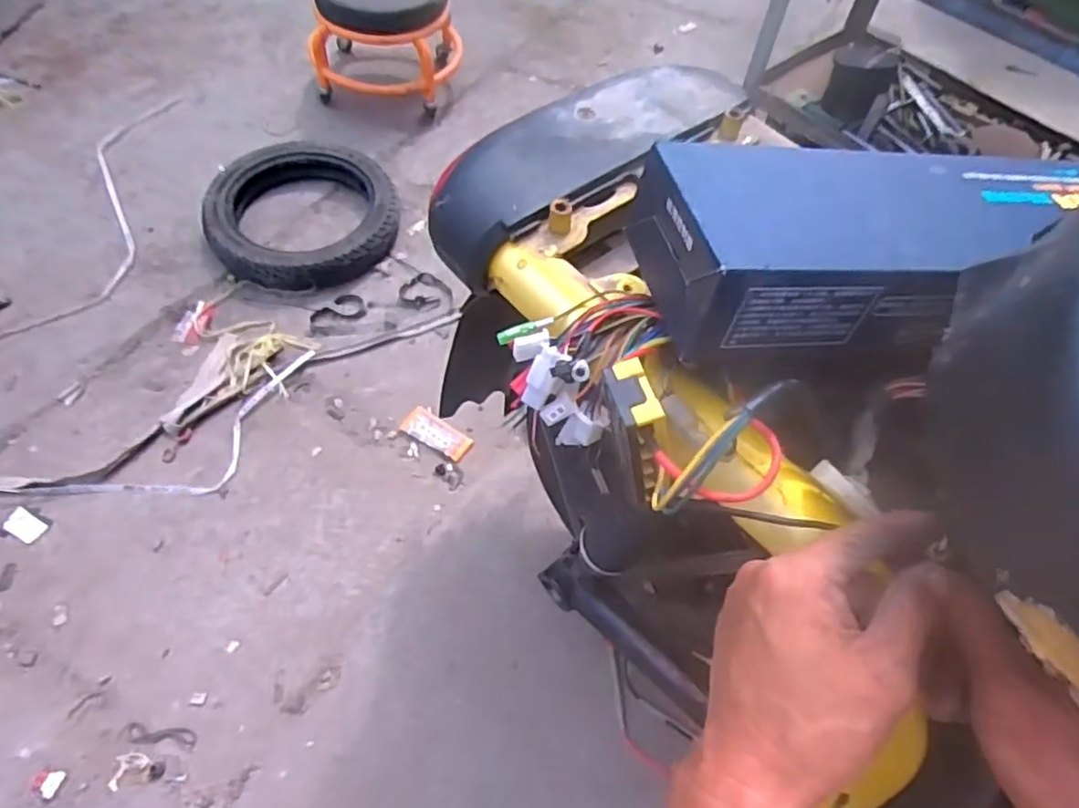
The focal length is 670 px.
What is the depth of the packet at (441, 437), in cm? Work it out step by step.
Edges: (407, 415), (467, 452)
Physical size ≈ 11.3 cm
Apparent size = √((467 - 407)² + (452 - 415)²) = 70 px
Depth = focal length · physical size / apparent size = 670 · 11.3 / 70 = 108.2 cm
